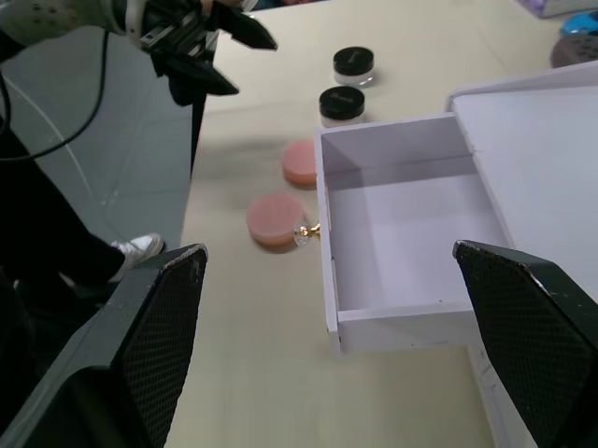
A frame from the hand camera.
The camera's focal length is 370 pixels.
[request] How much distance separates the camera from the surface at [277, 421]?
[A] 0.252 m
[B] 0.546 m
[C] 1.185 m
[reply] A
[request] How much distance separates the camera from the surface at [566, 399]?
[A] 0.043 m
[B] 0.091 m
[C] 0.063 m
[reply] C
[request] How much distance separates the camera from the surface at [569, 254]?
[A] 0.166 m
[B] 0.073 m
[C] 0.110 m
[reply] A
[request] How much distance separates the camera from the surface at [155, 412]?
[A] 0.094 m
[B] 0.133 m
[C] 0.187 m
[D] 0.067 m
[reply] D
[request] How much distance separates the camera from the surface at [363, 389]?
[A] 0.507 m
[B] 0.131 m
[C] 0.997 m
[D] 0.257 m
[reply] D
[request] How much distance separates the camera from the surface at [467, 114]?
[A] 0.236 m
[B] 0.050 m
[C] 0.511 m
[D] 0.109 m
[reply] A
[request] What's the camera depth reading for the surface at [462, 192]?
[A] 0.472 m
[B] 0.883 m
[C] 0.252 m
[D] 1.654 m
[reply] C
